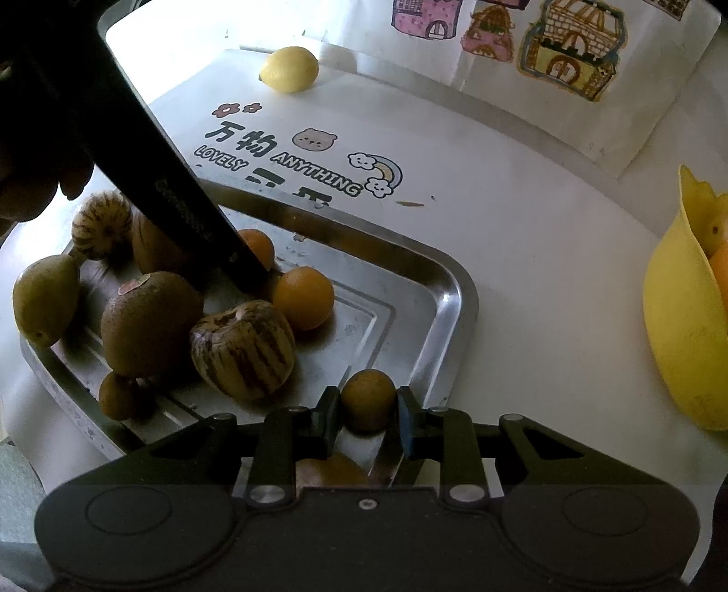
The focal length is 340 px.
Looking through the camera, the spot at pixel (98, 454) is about 15 cm away.
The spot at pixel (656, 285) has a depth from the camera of 18 cm.
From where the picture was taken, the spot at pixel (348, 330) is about 20 cm away.
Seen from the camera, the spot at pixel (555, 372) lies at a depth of 19 cm.
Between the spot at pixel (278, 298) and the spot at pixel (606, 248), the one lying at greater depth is the spot at pixel (606, 248).
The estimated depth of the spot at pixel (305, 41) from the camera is 33 cm.
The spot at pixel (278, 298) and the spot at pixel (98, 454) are 16 cm apart.
